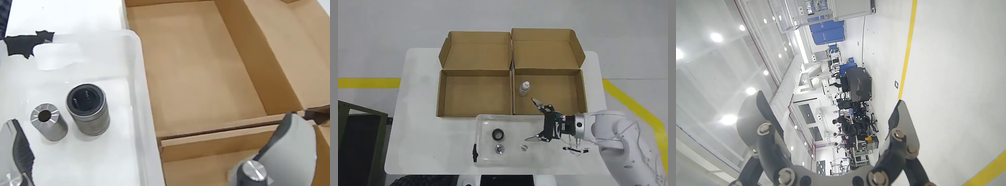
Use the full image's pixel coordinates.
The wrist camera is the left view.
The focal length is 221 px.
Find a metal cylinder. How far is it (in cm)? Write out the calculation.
Location: (47, 122)
Edge pixels: (35, 107), (64, 136)
Size in the image = √((64 - 35)² + (136 - 107)²) = 41 px
True size ≈ 5.9 cm
Depth = focal length · true size / size in the image = 221 · 5.9 / 41 = 31.8 cm
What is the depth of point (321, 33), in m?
0.459
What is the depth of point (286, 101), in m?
0.314
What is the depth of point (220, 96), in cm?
36.9
